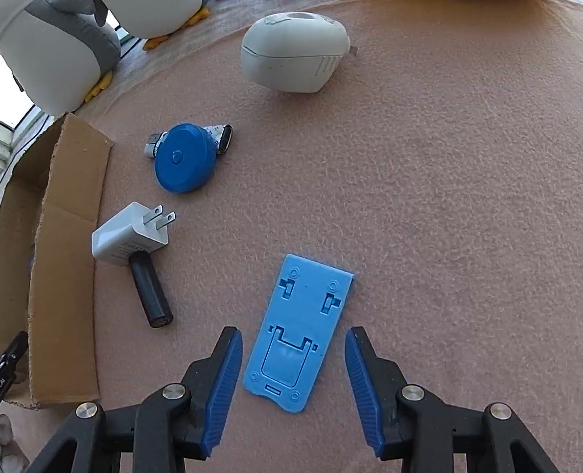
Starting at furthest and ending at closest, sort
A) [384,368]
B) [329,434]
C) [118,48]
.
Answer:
[118,48] → [329,434] → [384,368]

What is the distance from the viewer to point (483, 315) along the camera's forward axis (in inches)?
4.73

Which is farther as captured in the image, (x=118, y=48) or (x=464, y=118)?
(x=118, y=48)

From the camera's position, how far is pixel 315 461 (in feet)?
0.403

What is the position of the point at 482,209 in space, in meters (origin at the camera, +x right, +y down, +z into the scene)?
(0.099, -0.016, 0.134)

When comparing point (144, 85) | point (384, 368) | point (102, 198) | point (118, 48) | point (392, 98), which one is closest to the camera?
point (384, 368)

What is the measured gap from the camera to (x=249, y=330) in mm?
157

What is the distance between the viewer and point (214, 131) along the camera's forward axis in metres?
0.197

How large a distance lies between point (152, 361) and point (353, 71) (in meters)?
0.241

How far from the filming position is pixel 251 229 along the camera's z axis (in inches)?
6.88

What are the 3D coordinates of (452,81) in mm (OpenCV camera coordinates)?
(106, -105, 162)

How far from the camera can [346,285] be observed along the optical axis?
139 millimetres

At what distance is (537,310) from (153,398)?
166mm

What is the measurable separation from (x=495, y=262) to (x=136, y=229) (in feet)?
0.657

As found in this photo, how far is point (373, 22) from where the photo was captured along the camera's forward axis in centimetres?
20.1

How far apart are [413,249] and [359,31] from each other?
0.184 meters

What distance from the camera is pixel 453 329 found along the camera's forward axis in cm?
12.3

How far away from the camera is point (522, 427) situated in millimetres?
50

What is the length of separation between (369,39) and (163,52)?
25.2cm

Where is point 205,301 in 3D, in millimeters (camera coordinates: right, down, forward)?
(-51, 38, 171)

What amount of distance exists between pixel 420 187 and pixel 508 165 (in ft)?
0.187

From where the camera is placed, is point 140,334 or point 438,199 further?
point 140,334

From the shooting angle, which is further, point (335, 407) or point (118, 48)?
point (118, 48)
